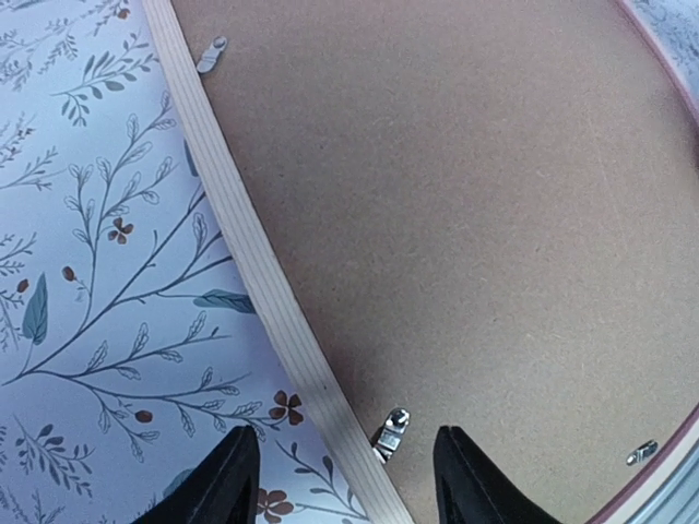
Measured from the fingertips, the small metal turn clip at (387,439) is 4.3 centimetres away.
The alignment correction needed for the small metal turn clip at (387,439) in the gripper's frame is 1.5 centimetres right and 3.1 centimetres down.
